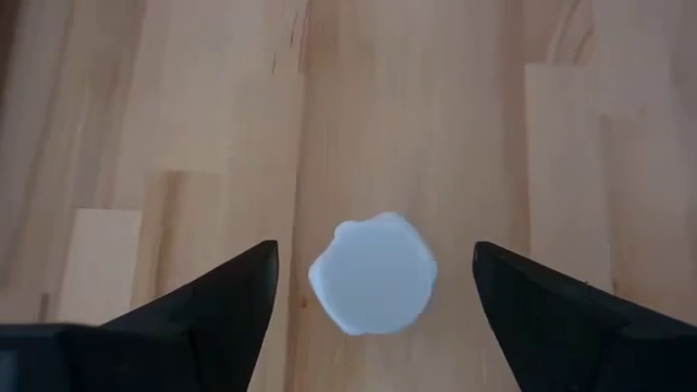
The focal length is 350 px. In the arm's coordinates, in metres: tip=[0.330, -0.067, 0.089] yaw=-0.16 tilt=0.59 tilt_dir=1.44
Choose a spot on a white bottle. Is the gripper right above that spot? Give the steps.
White bottle: pixel (371, 273)
Spot straight below the gripper: (381, 263)
Gap right in the picture ≈ -0.003 m
Gap up in the picture ≈ -0.004 m
Picture right, in the arm's axes = (cos(yaw), sin(yaw)) = (cos(-0.16), sin(-0.16)) = (0.987, -0.159)
Picture up, in the arm's axes = (-sin(yaw), cos(yaw)) = (0.159, 0.987)
Move = gap right × picture right + gap up × picture up = -0.003 × (0.987, -0.159) + (-0.004) × (0.159, 0.987) = (-0.004, -0.003) m
New position = tip + move = (0.330, -0.067) + (-0.004, -0.003) = (0.326, -0.070) m
Length of the move = √((-0.004)² + (-0.003)²) = 0.005 m
Lined up (within 0.02 m)? 0.005 < 0.02, so yes
